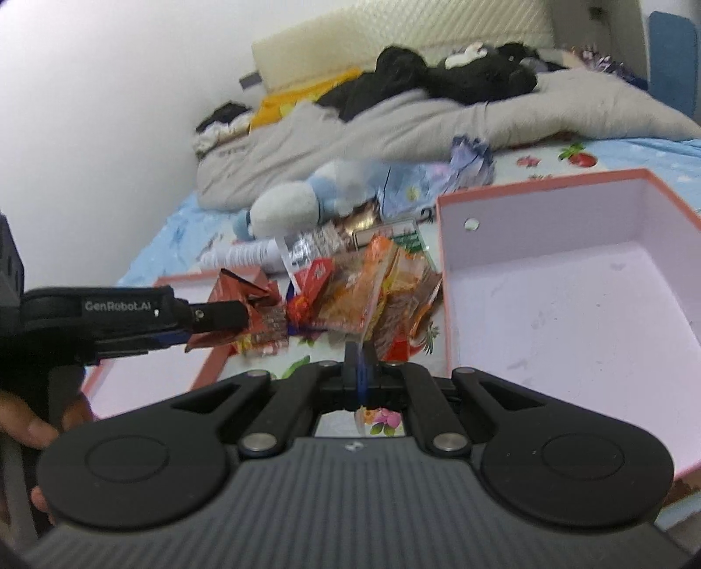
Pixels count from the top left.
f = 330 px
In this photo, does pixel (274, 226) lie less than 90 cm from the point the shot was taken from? yes
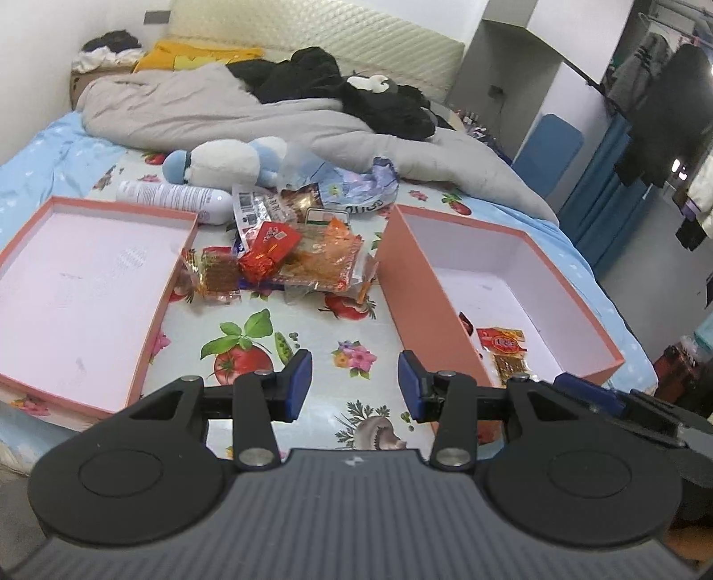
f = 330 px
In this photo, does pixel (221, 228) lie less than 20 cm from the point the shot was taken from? no
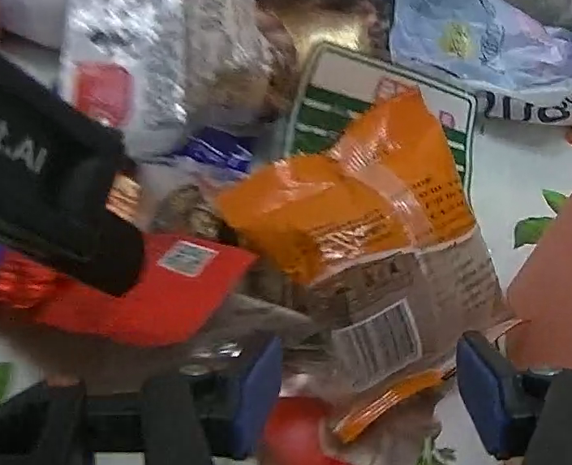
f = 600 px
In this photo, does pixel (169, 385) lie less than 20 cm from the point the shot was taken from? yes
